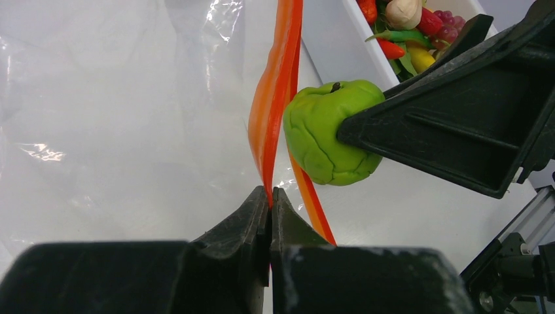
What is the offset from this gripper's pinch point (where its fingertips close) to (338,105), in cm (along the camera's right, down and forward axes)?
(3.7, -4.7, 0.8)

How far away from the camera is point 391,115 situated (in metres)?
0.147

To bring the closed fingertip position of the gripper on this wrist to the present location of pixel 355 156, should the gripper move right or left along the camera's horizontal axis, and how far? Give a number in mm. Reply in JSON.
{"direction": "right", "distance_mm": 47}

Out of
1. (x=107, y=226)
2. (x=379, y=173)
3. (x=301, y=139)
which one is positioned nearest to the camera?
(x=301, y=139)

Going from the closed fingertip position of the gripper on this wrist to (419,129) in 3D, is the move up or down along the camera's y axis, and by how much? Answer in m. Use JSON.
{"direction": "up", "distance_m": 0.032}

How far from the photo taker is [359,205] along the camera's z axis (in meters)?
0.434

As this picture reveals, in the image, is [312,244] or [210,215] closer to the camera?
[312,244]

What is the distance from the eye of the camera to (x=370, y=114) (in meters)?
0.147

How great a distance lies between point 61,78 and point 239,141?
224mm

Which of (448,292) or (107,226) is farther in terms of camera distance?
(107,226)

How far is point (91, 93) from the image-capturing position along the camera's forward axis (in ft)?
1.116

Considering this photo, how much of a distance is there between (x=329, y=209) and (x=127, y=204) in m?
0.261

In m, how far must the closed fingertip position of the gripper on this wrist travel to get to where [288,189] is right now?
0.245

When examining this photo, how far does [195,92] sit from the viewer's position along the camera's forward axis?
0.393m

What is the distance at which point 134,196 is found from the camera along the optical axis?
0.321 metres

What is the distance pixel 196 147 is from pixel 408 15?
1.080 ft

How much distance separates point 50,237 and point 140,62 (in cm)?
23.4

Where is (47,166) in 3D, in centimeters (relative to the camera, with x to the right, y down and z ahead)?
(-24.9, 0.6, 29.8)

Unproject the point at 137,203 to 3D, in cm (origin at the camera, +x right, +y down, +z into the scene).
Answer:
(-16.2, 4.9, 31.9)

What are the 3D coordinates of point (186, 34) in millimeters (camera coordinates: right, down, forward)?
(-141, -188, 421)

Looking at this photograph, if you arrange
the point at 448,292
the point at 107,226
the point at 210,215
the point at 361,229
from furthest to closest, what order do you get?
the point at 361,229, the point at 210,215, the point at 107,226, the point at 448,292

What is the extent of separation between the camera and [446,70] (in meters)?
0.140

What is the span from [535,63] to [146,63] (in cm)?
40.0

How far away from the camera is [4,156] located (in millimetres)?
287

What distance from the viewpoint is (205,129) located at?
0.380 m

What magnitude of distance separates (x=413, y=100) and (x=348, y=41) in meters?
0.275

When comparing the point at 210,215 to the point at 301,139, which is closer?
the point at 301,139
